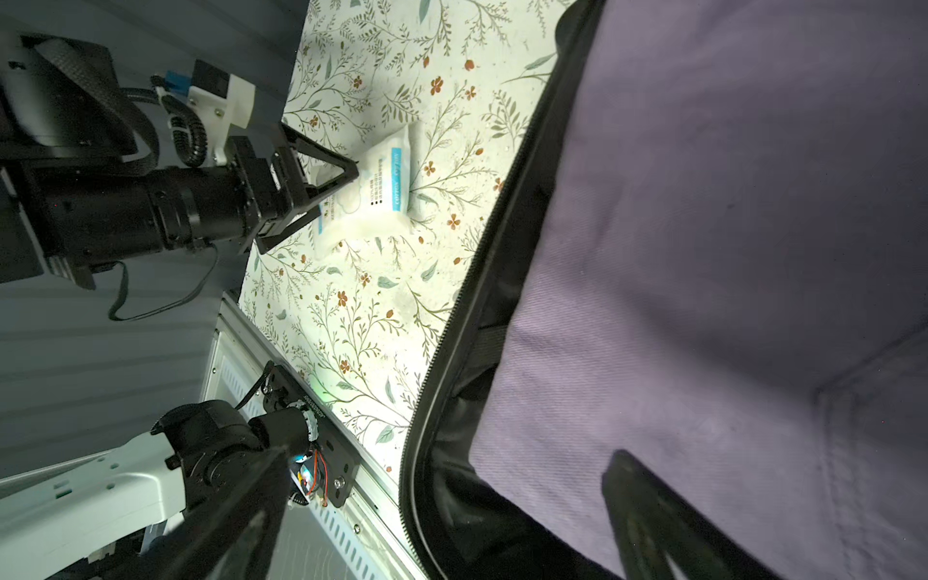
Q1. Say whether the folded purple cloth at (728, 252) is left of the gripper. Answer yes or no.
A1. no

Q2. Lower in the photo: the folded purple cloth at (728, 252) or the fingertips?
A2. the fingertips

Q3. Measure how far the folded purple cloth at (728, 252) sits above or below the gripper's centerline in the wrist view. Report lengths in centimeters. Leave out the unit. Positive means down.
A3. -3.9

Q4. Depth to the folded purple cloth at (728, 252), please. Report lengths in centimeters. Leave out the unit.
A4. 13.1

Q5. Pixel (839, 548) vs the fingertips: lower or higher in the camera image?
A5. lower

